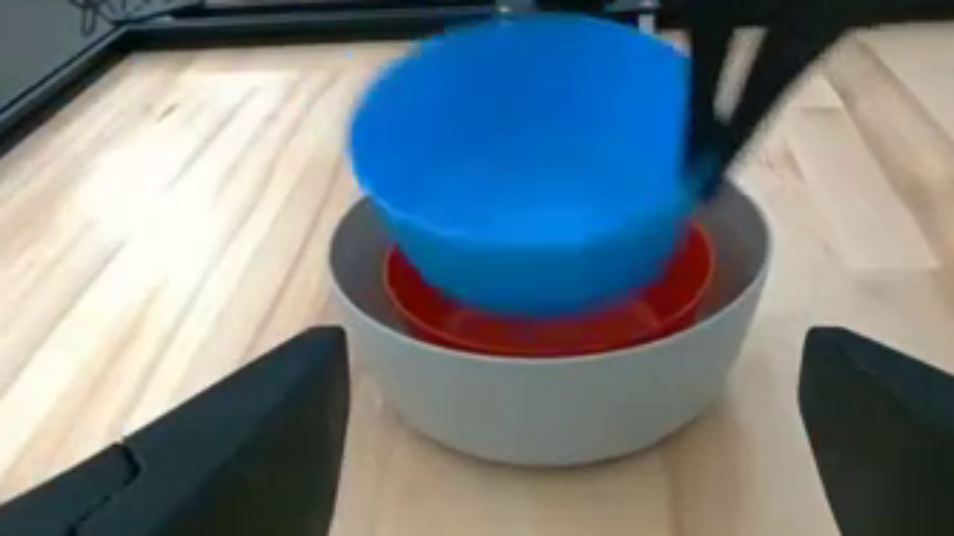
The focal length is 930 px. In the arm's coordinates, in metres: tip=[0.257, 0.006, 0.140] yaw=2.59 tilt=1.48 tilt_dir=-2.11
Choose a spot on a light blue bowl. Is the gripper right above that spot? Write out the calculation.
Light blue bowl: pixel (519, 124)
Where the gripper would land: below the picture
Error right in the picture ≈ -0.005 m
Error up in the picture ≈ 0.255 m
Picture right, in the arm's axes = (cos(yaw), sin(yaw)) = (cos(2.59), sin(2.59)) = (-0.852, 0.524)
Picture up, in the arm's axes = (-sin(yaw), cos(yaw)) = (-0.524, -0.852)
Move = error right × picture right + error up × picture up = -0.005 × (-0.852, 0.524) + 0.255 × (-0.524, -0.852) = (-0.129, -0.220) m
New position = tip + move = (0.257, 0.006) + (-0.129, -0.220) = (0.128, -0.214) m
Distance to move = √((-0.129)² + (-0.220)²) = 0.255 m
Lined up (within 0.02 m)? 0.255 ≥ 0.02, so no
